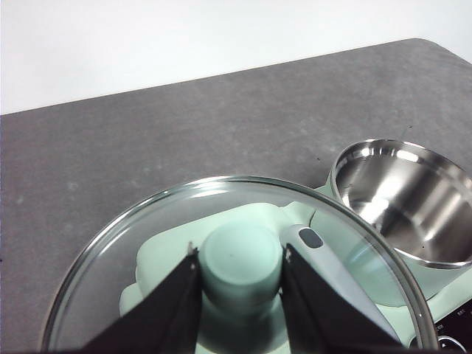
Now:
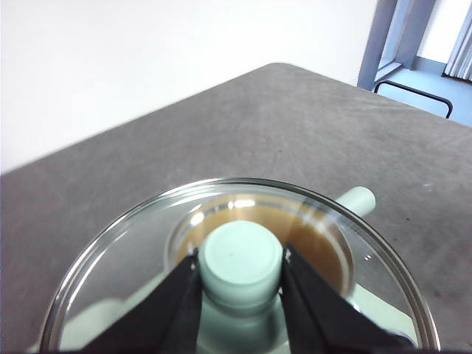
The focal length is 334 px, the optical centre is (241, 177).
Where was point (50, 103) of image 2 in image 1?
[219, 32]
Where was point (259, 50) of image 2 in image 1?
[408, 22]
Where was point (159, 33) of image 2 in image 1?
out of view
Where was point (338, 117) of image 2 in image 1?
out of view
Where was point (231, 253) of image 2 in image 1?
moved
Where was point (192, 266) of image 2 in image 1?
on the gripper
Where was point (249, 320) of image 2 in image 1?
moved
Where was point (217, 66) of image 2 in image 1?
[363, 29]
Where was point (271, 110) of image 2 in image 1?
[408, 85]
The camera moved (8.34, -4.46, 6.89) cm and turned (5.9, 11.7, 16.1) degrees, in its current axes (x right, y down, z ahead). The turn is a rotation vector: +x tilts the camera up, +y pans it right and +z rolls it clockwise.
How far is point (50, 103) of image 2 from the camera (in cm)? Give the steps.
Match in image 1: (219, 32)
Lens distortion: small
Corrected for the turn = (219, 32) rotated by (-5.9, -11.7, -16.1) degrees = (116, 87)
Parallax in x = 116 - 50 = 66 px
Pixels from centre = 116 - 241 = -125 px
Depth = (focal length * move right - pixels from centre * move ahead) / parallax = (334 * 8.34 - (-125) * 6.89) / 66 = (2785.56 - (-861.25)) / 66 = 3646.81 / 66 = 55.3 cm
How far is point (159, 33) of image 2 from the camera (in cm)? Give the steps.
Match in image 1: out of view, so can't triangulate
Depth by eye: about 65.2 cm
